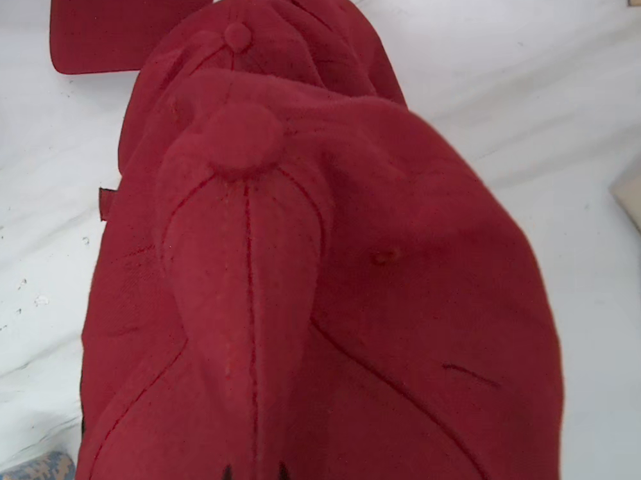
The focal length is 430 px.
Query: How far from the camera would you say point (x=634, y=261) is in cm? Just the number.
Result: 33.2
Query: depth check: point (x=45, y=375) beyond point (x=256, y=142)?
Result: Yes.
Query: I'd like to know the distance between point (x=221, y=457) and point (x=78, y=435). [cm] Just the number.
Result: 31.6
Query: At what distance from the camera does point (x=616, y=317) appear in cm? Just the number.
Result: 32.5
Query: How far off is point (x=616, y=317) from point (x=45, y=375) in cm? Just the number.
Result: 42.4
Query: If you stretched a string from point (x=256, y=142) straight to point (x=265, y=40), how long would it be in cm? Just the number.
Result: 17.9
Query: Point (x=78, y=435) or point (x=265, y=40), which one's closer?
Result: point (x=265, y=40)
